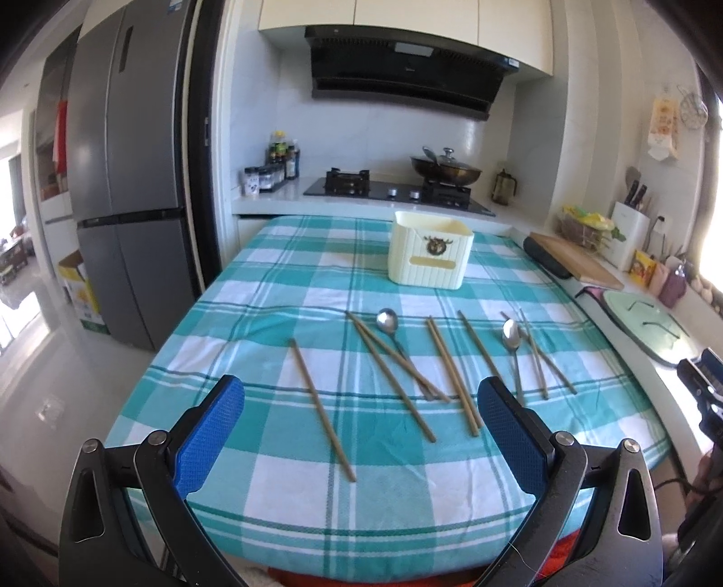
Question: Which one is more distant from the lens: the spot at (487,321) or the spot at (547,390)?
Answer: The spot at (487,321)

Question: If I'm looking through this camera, how far away is the fridge? No need to be exact. Don't use digits.
Answer: Thirty-one inches

